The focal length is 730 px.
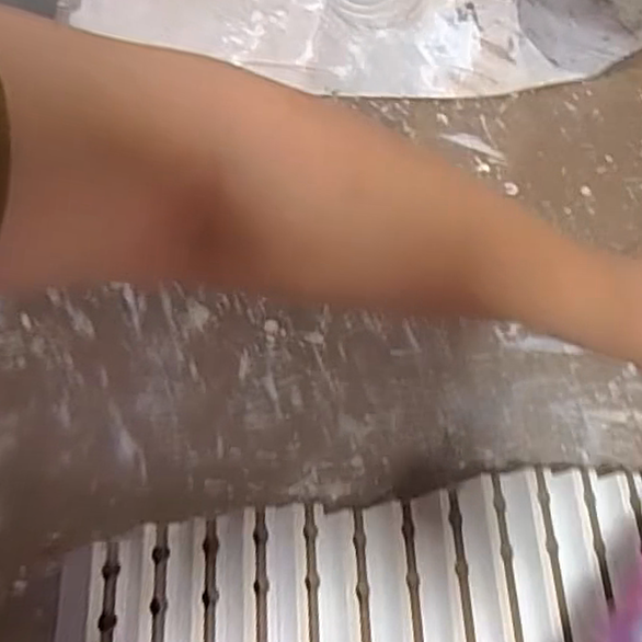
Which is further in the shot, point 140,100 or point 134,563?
point 134,563

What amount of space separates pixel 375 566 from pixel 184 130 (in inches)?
7.82

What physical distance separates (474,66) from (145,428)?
283 millimetres

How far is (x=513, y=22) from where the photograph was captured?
44.7 centimetres

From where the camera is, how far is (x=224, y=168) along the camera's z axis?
0.229 meters

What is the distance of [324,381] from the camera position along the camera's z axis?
38.7cm

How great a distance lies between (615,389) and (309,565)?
0.171 metres

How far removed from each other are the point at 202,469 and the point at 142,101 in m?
0.212

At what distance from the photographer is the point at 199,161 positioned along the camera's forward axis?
0.225 m

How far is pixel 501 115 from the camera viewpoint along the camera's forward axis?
430mm

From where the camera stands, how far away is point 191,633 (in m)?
0.329

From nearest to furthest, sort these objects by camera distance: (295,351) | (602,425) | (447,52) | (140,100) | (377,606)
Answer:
(140,100) < (377,606) < (602,425) < (295,351) < (447,52)

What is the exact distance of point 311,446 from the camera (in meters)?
0.376

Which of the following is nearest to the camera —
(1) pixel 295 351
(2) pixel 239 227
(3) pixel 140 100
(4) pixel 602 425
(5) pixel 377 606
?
(3) pixel 140 100

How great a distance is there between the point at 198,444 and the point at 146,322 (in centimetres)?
7.5

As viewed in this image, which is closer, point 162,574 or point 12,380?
point 162,574

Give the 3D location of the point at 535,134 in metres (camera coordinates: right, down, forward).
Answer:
(0.129, -0.113, 0.419)

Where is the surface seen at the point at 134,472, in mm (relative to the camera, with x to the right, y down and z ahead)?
(-87, 72, 387)

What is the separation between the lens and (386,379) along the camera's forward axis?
38.3 cm

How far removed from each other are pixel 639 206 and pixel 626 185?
0.051ft

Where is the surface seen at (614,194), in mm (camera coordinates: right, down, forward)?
(170, -74, 399)

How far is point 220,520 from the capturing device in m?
0.341

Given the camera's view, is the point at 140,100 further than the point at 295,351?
No
